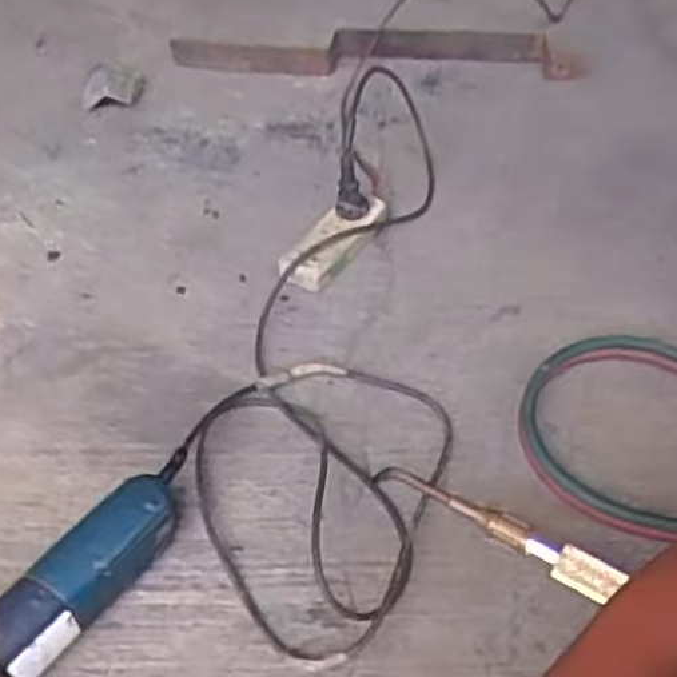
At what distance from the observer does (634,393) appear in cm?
88.1

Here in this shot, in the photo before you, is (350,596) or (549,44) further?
(549,44)

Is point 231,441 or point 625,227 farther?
point 625,227

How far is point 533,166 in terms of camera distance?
3.841ft

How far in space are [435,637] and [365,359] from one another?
30.4cm

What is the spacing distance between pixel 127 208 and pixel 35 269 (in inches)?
4.80

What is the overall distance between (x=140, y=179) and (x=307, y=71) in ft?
0.961

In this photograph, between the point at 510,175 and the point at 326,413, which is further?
the point at 510,175

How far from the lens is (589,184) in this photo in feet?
3.612

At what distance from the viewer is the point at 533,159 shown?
3.853 ft

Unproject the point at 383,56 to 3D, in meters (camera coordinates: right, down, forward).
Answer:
(0.063, -0.358, 1.289)

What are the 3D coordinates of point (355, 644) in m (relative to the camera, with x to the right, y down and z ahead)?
(0.013, 0.230, 0.711)

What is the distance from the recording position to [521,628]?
0.734 metres

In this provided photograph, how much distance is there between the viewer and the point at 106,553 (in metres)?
0.743

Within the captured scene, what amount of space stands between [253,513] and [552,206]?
528 millimetres

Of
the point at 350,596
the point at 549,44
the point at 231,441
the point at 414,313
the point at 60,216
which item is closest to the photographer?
the point at 350,596

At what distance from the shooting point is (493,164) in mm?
1173

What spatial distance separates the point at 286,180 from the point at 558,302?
0.358 m

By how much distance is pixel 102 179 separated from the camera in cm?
117.2

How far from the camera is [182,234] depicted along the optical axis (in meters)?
1.091

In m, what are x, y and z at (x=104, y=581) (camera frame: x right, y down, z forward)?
(-0.175, 0.185, 0.745)

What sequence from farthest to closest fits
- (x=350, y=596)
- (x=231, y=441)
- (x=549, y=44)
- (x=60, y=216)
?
(x=549, y=44) > (x=60, y=216) > (x=231, y=441) > (x=350, y=596)

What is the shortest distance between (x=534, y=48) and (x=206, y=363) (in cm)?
64.0
